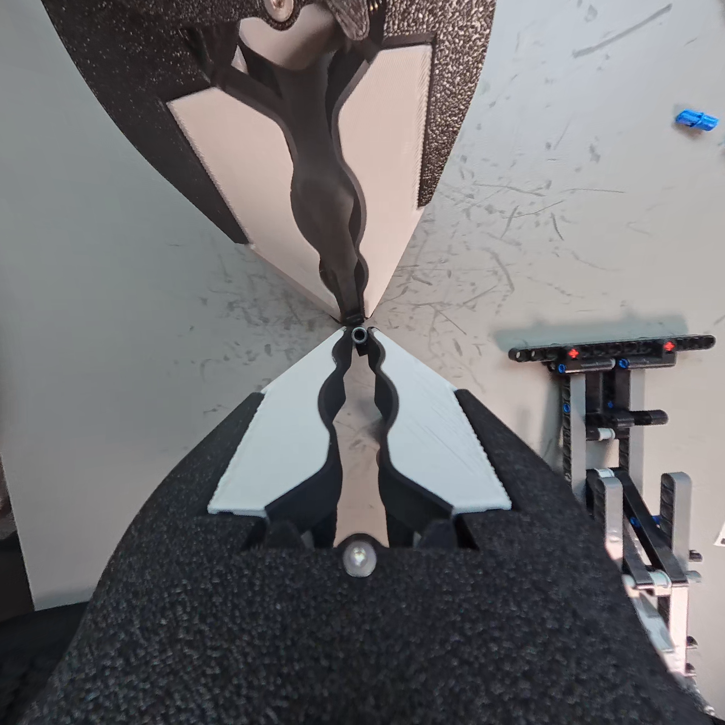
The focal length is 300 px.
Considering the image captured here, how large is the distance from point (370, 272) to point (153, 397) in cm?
14.2

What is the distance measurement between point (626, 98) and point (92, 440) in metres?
0.328

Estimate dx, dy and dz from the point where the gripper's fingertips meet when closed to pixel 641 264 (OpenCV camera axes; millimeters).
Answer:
(146, -37, 7)

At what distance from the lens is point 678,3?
13.4 centimetres

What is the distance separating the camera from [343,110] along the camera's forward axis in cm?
7.9

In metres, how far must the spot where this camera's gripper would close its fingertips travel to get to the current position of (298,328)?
0.037

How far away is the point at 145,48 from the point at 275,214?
4.3cm

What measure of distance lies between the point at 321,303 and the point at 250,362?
0.058 meters

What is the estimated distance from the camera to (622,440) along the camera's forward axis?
0.562 feet

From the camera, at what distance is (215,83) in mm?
72

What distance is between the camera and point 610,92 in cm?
14.2

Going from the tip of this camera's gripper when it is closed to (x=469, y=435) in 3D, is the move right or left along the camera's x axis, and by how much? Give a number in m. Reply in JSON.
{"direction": "right", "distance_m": 0.028}

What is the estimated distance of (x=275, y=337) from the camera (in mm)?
165

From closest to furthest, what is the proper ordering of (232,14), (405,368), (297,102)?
(232,14) < (405,368) < (297,102)

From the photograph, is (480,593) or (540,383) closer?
(480,593)

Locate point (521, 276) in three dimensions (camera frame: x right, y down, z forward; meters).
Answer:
(0.084, -0.045, 0.160)

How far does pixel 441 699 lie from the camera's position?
0.038m

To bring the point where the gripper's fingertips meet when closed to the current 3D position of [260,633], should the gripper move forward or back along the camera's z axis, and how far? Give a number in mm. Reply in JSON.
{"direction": "back", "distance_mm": 109}

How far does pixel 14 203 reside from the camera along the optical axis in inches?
5.80

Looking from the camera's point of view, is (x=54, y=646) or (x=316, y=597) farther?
(x=54, y=646)

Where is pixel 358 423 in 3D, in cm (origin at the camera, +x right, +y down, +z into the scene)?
(-0.2, 3.5, 17.7)

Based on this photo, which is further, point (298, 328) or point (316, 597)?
point (298, 328)

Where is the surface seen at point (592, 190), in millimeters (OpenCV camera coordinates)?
(114, -86, 151)

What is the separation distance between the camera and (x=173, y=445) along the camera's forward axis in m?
0.178

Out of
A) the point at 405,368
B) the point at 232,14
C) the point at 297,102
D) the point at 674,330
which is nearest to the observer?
the point at 232,14

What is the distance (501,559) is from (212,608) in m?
0.049

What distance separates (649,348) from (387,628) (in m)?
0.190
